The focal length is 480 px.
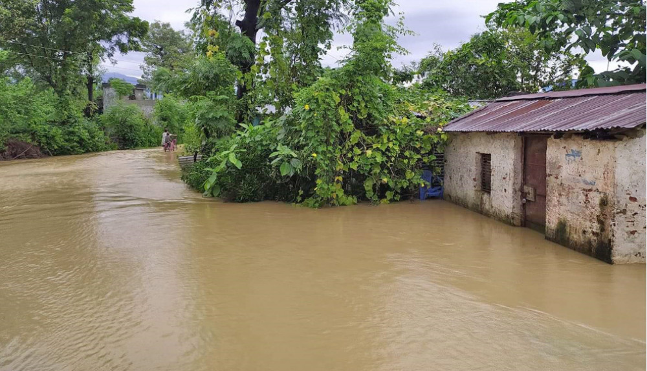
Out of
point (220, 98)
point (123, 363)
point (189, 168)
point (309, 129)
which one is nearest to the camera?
point (123, 363)

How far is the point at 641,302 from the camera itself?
5.06 metres

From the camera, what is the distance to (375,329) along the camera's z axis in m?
4.56

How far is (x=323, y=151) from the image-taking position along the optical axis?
1023cm

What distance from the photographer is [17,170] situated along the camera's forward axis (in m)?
19.3

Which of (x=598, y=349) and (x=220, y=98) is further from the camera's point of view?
(x=220, y=98)

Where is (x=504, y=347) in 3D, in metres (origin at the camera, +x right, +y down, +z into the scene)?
(1.56, 1.40, 4.12)

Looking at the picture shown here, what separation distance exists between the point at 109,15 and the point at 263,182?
22239 mm

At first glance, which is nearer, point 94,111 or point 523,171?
point 523,171

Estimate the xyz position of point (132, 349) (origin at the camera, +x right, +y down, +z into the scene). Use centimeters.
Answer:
(-168, 145, 420)

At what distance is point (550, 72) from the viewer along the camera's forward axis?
1938cm

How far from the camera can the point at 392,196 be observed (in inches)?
444

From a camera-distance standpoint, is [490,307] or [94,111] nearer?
[490,307]

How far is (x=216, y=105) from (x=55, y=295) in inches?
351

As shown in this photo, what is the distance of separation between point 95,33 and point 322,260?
2753 cm

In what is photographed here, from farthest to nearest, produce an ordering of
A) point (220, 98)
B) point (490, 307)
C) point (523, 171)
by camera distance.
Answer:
1. point (220, 98)
2. point (523, 171)
3. point (490, 307)

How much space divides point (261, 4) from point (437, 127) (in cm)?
782

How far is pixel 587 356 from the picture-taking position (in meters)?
3.93

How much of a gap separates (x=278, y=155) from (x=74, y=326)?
676 centimetres

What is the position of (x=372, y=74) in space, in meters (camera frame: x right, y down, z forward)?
(1.11, -2.51, 10.73)

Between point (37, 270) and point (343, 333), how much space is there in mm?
4633

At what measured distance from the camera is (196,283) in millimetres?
5969

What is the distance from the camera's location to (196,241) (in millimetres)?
7984
